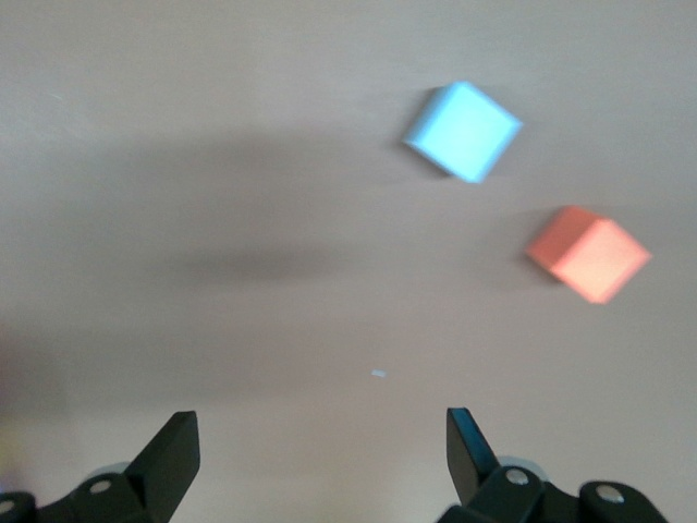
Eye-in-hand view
Prompt: I need the actual distance from the light blue cube near (462, 132) to the orange cube near (588, 253), not the on-screen one. Answer in a sentence.
Response: I get 16.2 cm.

Prompt: please estimate depth for the spot at pixel (239, 313)
Tell me briefly.
Response: Roughly 44.4 cm from the viewpoint.

Prompt: What is the depth value of the orange cube near (588, 253)? Tell me briefly.
Response: Somewhere near 37.8 cm.

